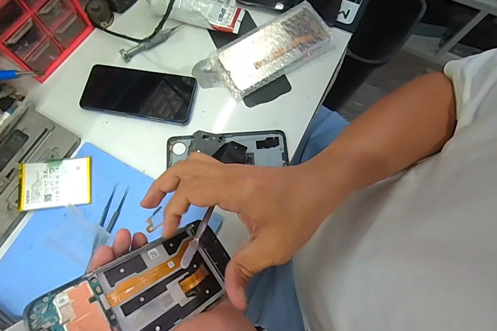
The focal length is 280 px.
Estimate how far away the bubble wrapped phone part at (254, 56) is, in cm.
41.8
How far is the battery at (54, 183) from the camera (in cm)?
37.3
